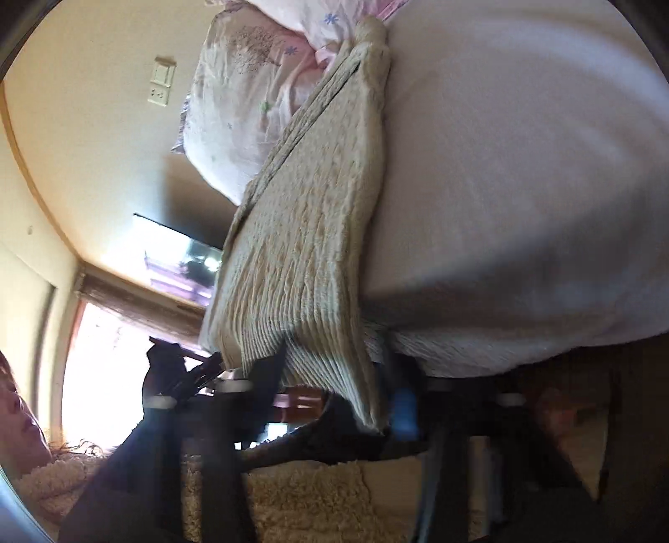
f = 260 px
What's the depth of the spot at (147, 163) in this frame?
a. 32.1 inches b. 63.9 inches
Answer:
a
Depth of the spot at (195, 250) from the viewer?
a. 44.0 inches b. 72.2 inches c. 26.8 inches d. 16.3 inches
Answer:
a
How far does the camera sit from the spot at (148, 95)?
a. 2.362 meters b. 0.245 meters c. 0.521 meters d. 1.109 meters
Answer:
c
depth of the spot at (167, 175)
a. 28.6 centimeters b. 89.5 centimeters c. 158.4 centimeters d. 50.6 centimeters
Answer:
b
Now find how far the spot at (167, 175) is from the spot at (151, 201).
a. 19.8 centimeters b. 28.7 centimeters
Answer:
b
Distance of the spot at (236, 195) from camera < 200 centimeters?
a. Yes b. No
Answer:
a
